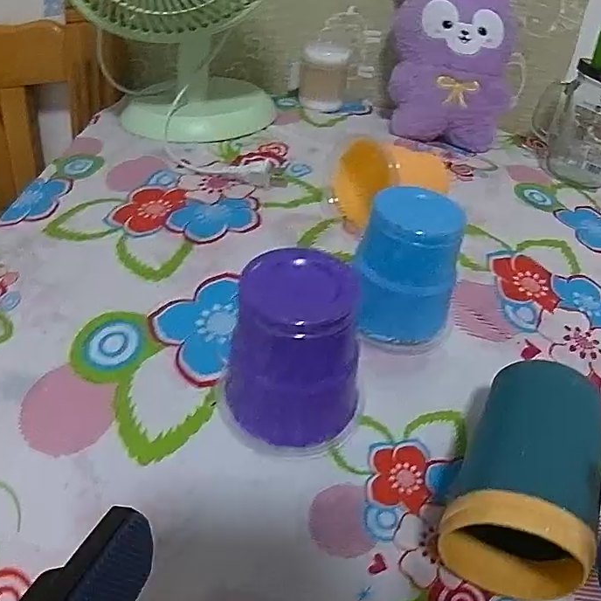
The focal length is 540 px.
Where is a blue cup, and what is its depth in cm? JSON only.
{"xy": [407, 255], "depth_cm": 27.9}
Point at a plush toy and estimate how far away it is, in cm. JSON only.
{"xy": [455, 30], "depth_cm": 49.5}
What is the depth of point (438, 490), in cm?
25.8
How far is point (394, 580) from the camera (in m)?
0.22
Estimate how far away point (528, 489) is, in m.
0.20
